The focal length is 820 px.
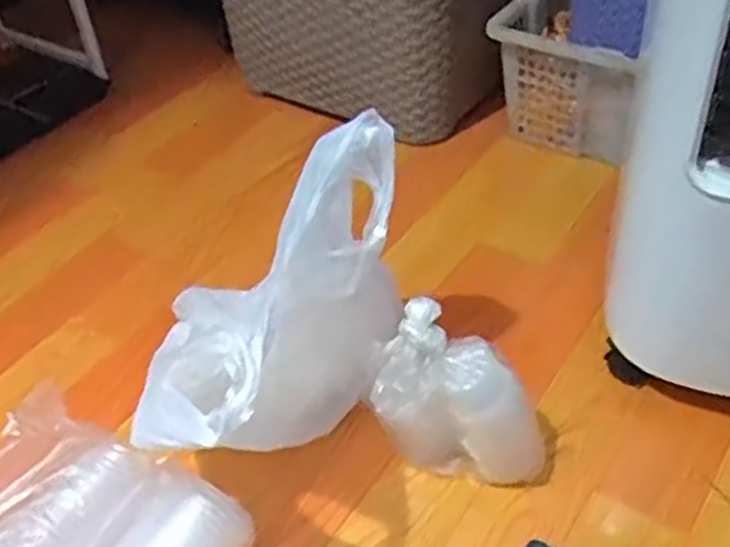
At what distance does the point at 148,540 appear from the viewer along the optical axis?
60.1cm

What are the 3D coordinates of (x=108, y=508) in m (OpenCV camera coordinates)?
(-0.196, 0.180, 0.624)

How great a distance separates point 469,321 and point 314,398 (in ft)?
0.652

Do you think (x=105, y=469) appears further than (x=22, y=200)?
No

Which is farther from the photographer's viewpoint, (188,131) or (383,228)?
(188,131)

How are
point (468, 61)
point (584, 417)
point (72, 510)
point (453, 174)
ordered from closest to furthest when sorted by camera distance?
point (72, 510) → point (584, 417) → point (468, 61) → point (453, 174)

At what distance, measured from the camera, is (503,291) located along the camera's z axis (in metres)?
0.863

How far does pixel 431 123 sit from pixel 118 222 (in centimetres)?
42.2

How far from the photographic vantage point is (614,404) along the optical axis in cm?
75.0

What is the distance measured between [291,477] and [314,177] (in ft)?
0.852

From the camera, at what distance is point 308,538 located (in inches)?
26.19

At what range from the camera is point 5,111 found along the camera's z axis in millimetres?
1217

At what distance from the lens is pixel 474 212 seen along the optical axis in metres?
1.157

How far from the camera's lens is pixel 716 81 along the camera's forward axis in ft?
1.748

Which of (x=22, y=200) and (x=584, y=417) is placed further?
(x=22, y=200)

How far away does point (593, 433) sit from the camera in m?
0.727

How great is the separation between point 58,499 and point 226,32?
75.8 cm

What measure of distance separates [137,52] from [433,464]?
2.662 feet

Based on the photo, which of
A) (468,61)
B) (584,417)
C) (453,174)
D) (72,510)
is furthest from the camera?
(453,174)

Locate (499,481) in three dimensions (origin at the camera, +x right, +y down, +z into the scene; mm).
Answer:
(113, 175, 686)

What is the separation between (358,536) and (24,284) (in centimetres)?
56.1

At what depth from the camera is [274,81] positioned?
113.5 cm

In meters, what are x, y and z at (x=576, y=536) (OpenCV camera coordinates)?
(0.170, 0.211, 0.654)
